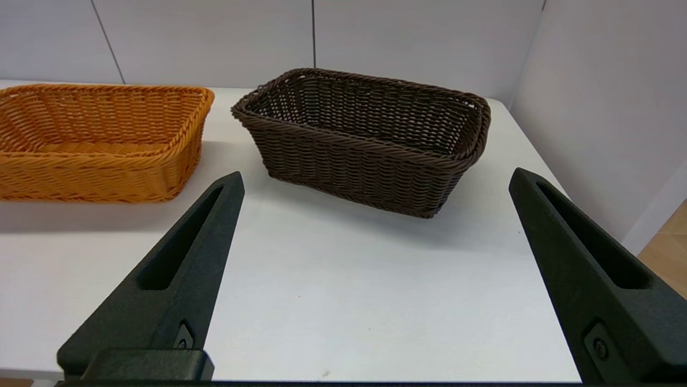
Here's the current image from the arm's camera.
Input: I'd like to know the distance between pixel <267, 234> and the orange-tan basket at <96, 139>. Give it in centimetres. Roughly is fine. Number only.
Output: 34
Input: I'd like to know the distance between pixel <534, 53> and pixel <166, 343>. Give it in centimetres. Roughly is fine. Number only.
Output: 71
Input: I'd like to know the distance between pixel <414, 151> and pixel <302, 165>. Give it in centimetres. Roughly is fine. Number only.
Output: 14
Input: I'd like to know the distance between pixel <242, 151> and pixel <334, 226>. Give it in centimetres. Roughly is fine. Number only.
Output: 21
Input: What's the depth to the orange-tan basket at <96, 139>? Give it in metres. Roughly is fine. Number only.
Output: 0.51
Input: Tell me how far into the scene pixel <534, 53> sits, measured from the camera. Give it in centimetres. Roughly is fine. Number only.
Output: 61
